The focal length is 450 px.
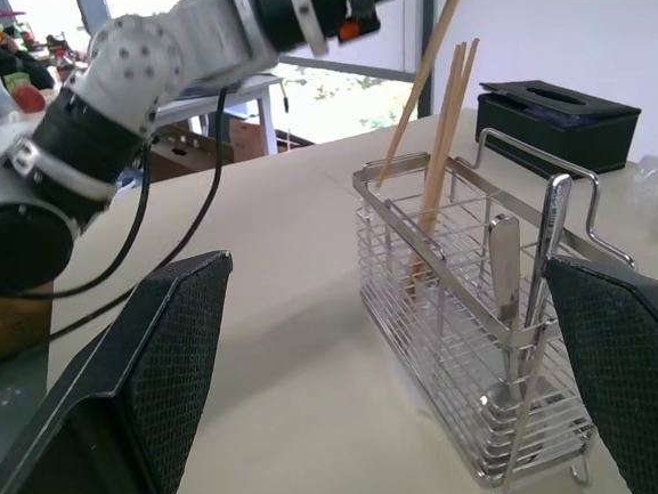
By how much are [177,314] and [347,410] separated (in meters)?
0.286

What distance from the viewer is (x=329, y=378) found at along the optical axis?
0.359m

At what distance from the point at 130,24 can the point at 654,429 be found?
287 millimetres

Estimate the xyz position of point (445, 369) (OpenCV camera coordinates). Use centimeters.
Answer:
(8.4, 8.8, 32.7)

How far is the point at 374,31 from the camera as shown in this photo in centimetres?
28.1

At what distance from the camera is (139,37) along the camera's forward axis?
251 millimetres

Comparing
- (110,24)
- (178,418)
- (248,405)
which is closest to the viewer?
(178,418)

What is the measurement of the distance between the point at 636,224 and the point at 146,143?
0.524 m

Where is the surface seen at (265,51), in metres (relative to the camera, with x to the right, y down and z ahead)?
(-0.040, -0.122, 0.279)

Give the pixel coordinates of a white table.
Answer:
(5, 132)

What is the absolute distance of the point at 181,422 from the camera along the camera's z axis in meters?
0.072

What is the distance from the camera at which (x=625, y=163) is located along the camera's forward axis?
66.4 cm

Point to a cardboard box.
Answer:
[183, 150]

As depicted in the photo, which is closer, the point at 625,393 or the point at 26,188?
the point at 625,393

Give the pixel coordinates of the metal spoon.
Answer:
(505, 267)

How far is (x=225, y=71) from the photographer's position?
11.07 inches

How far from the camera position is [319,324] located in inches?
16.19

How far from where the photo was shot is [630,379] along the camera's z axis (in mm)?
72

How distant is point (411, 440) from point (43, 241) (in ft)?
0.870

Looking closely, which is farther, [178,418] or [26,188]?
[26,188]
